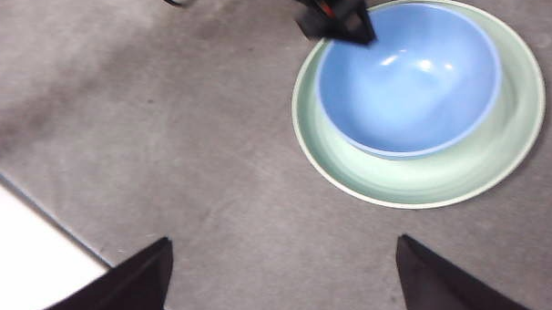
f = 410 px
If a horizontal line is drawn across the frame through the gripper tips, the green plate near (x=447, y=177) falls above it.
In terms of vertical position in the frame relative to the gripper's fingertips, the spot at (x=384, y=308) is further down.
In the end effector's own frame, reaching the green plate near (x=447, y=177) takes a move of 13.1 cm right, 6.8 cm down and 19.8 cm forward.
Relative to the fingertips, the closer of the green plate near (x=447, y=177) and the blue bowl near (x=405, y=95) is the green plate.
